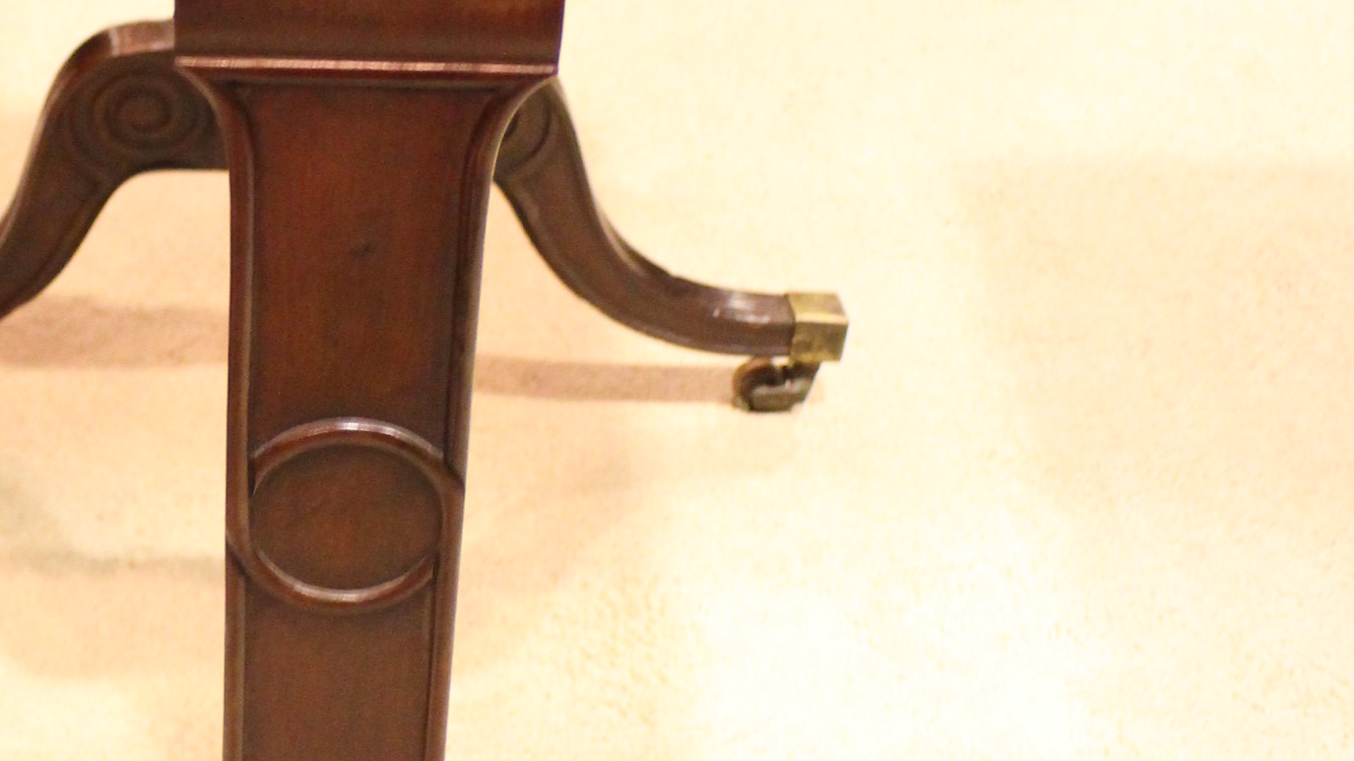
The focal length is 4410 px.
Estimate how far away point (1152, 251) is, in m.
2.615
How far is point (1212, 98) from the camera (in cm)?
281.6
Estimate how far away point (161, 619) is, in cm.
224.1
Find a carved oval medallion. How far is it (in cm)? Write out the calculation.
Position in the image: (349, 514)
Opposite edges: (246, 528), (457, 497)
Size in pixels = sqrt((457 - 246)^2 + (528 - 497)^2) = 213 px
Physical size: about 7.9 cm
Depth = focal length * physical size / size in pixels = 4410 * 7.9 / 213 = 163.6 cm
